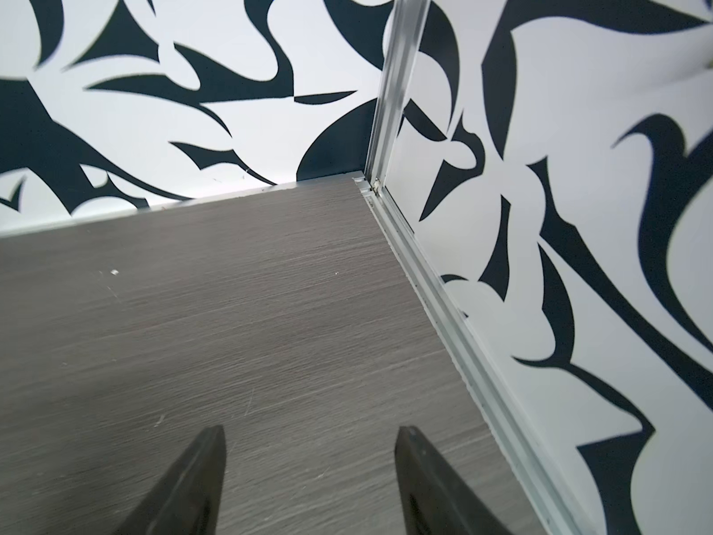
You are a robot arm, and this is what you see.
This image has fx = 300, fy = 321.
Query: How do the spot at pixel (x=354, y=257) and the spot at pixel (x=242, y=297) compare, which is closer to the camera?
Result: The spot at pixel (x=242, y=297)
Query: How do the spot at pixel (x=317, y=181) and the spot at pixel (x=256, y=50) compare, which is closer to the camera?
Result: The spot at pixel (x=256, y=50)
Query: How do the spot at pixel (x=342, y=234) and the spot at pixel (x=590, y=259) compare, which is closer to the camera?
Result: The spot at pixel (x=590, y=259)
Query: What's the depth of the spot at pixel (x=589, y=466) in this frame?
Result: Around 34.2cm
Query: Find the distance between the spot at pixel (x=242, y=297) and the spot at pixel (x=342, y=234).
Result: Around 17.7cm
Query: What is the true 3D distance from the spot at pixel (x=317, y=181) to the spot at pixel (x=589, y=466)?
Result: Around 49.5cm
